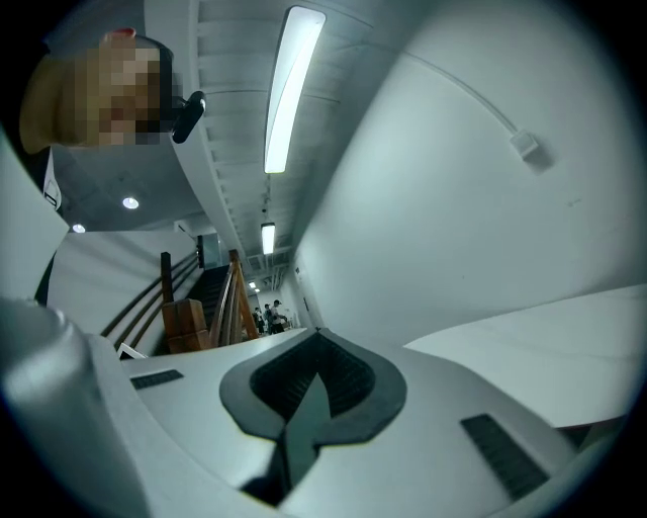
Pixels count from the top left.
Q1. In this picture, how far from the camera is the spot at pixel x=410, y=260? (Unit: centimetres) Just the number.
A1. 88.9

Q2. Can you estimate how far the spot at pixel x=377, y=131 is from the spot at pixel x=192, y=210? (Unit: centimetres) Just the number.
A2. 570.5

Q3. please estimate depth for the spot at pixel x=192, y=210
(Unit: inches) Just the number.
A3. 157.7

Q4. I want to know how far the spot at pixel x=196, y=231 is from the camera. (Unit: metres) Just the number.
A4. 4.894

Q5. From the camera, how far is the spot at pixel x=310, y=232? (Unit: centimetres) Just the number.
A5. 232.2

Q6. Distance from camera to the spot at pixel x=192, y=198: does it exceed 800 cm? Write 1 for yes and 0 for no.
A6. 0

